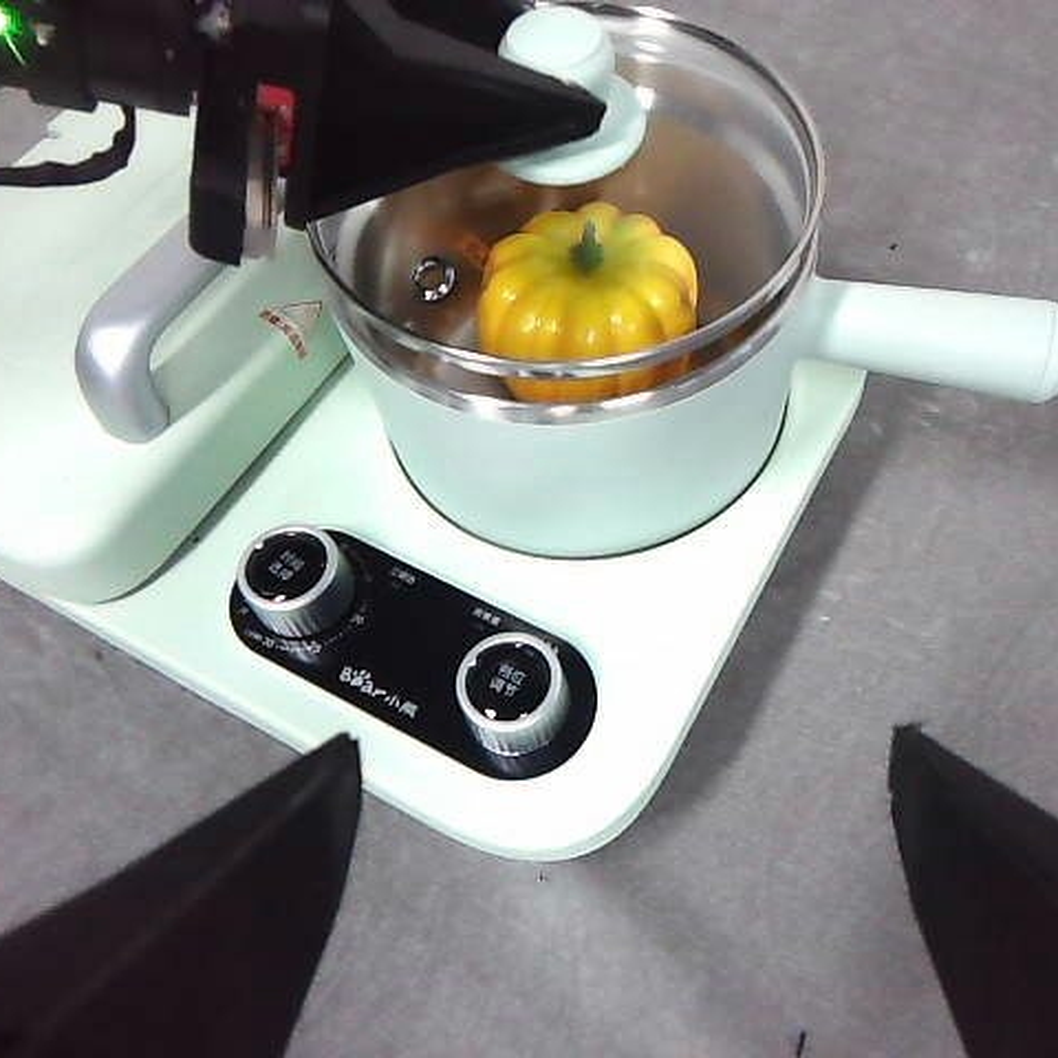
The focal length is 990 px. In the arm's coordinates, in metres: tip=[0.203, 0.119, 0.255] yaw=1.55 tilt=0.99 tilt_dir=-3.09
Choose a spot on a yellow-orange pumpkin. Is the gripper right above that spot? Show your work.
Yellow-orange pumpkin: at (585, 298)
Going straight down, the gripper lands at: (693, 1047)
Offset right in the picture ≈ -0.024 m
Offset up in the picture ≈ 0.211 m
Picture right, in the arm's axes = (cos(yaw), sin(yaw)) = (cos(1.55), sin(1.55)) = (0.021, 1.000)
Picture up, in the arm's axes = (-sin(yaw), cos(yaw)) = (-1.000, 0.021)
Move = offset right × picture right + offset up × picture up = -0.024 × (0.021, 1.000) + 0.211 × (-1.000, 0.021) = (-0.212, -0.020) m
Goal = tip + move = (0.203, 0.119) + (-0.212, -0.020) = (-0.009, 0.099) m
Distance to move = √((-0.212)² + (-0.020)²) = 0.213 m
Lined up (within 0.02 m)? 0.213 ≥ 0.02, so no
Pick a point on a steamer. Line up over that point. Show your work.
Steamer: at (580, 474)
Going straight down, the gripper lands at: (693, 1047)
Offset right in the picture ≈ -0.025 m
Offset up in the picture ≈ 0.141 m
Picture right, in the arm's axes = (cos(yaw), sin(yaw)) = (cos(1.55), sin(1.55)) = (0.021, 1.000)
Picture up, in the arm's axes = (-sin(yaw), cos(yaw)) = (-1.000, 0.021)
Move = offset right × picture right + offset up × picture up = -0.025 × (0.021, 1.000) + 0.141 × (-1.000, 0.021) = (-0.142, -0.022) m
Goal = tip + move = (0.203, 0.119) + (-0.142, -0.022) = (0.061, 0.097) m
Distance to move = √((-0.142)² + (-0.022)²) = 0.144 m
Lined up to begin with (within 0.02 m)? 0.144 ≥ 0.02, so no
